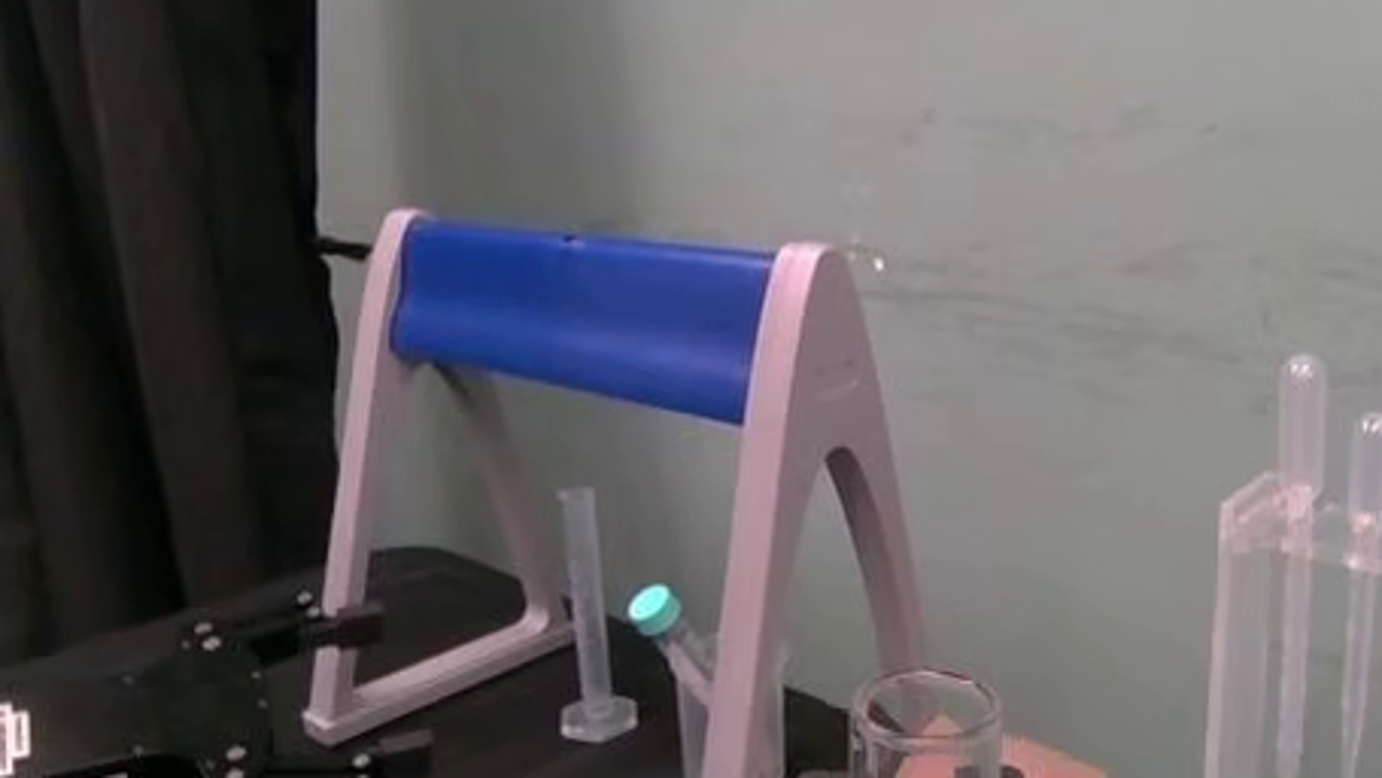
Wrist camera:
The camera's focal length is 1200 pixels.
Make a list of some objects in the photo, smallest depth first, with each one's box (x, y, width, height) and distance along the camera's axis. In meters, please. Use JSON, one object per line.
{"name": "tube with teal cap", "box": [629, 584, 85, 121], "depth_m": 0.536}
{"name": "clear plastic pipette", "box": [559, 486, 79, 259], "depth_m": 0.642}

